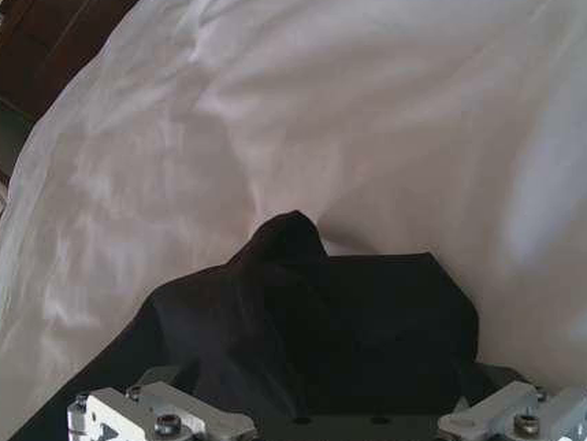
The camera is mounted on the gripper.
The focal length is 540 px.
### Give an estimate of the distance between the spot at (29, 225) and the spot at (513, 351).
(A) 17.6 inches
(B) 30.7 inches
(C) 10.0 inches
(D) 5.7 inches
(B)

### Give an estimate of the distance between the spot at (17, 306) and the spot at (32, 18).
(A) 56.9 inches
(B) 97.1 inches
(B)

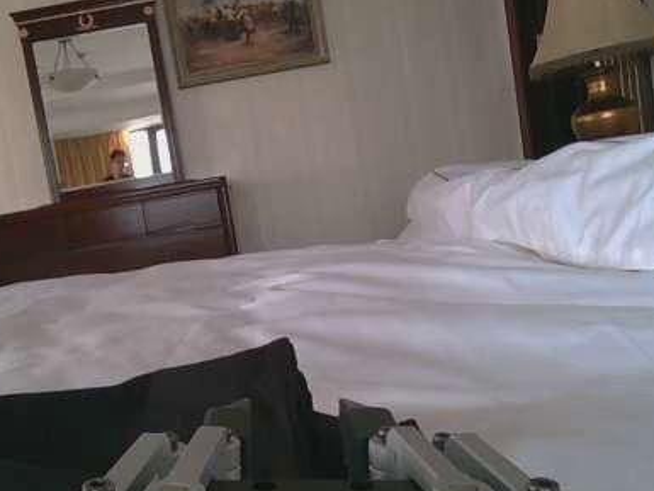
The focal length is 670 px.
### Give an estimate of the distance between the spot at (405, 38) and the spot at (162, 85).
(A) 50.7 inches
(B) 76.6 inches
(A)

### Give an estimate of the distance between the spot at (73, 82) and the spot at (493, 48).
(A) 86.2 inches
(B) 59.6 inches
(A)

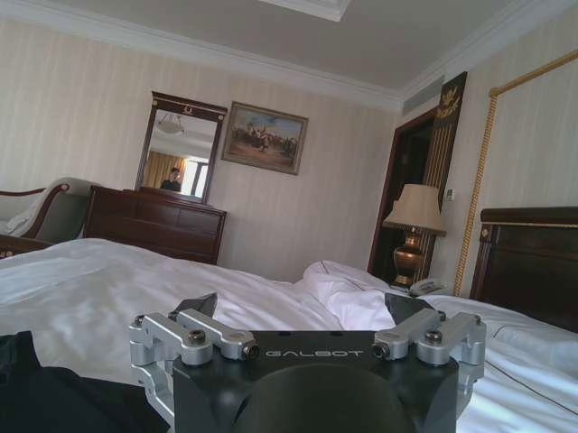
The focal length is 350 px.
### Give an estimate of the distance between the spot at (458, 92) and the spot at (535, 124).
(A) 35.3 inches
(B) 8.3 inches
(C) 17.1 inches
(D) 4.0 inches
(A)

### Give an estimate of the distance between the spot at (530, 343) and the spot at (276, 91).
(A) 124.5 inches
(B) 186.5 inches
(C) 83.1 inches
(D) 55.5 inches
(A)

